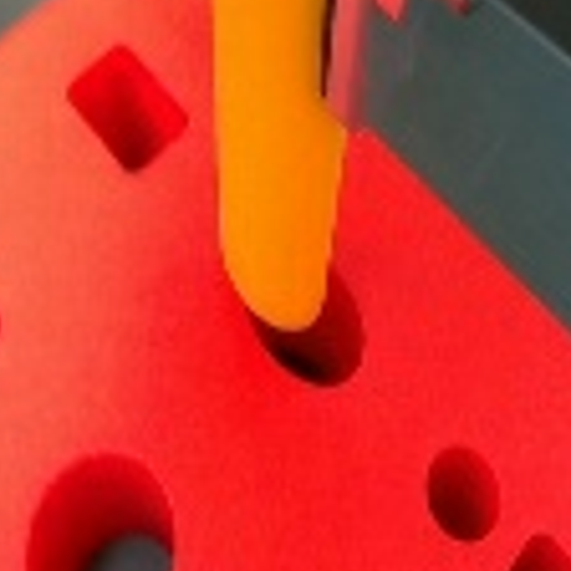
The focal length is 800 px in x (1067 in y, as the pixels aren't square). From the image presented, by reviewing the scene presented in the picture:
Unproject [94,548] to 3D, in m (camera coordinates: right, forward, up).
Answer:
(-0.055, 0.234, -0.056)

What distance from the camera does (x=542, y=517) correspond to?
20.0 centimetres

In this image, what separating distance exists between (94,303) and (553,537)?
124 mm

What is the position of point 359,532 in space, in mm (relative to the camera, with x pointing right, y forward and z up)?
(17, 197, -44)

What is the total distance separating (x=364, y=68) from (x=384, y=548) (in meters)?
0.099

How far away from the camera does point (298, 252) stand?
186 millimetres

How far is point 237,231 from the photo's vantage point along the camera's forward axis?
0.189m

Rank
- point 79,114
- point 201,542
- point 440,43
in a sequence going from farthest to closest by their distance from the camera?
point 440,43
point 79,114
point 201,542

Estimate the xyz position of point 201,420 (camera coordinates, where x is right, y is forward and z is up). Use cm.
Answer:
(-2.2, 20.5, -2.5)

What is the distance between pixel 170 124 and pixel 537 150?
5.55 inches

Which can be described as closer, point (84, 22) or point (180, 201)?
point (180, 201)

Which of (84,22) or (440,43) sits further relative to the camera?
(440,43)

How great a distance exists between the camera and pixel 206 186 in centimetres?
23.2

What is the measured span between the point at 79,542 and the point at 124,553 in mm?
18

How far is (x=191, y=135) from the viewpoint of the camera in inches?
9.41

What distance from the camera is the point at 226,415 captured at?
0.206m

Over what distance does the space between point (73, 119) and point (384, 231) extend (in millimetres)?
98

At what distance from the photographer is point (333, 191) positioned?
0.576 ft

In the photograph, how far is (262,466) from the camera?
0.202m

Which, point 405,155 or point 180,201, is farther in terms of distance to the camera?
point 405,155

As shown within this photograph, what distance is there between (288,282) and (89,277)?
6.0 cm

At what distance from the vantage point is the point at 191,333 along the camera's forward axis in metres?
0.214

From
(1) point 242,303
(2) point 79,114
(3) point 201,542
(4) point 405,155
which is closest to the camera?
(3) point 201,542
